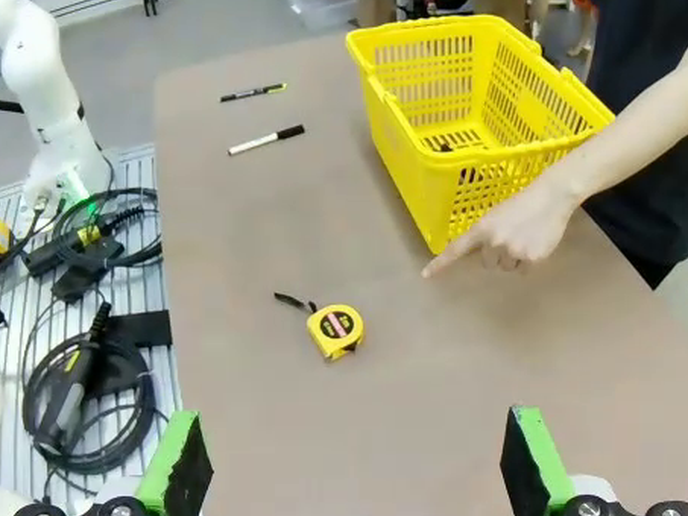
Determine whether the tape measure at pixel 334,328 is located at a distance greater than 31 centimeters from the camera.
Yes.
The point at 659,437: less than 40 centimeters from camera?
No.
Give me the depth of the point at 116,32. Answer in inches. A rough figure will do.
Approx. 145 inches.
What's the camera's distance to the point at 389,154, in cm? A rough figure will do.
Approx. 78 centimeters.
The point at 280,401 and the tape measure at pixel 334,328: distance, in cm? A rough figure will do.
Approx. 10 centimeters.
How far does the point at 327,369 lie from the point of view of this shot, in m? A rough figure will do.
Approx. 0.61 meters.
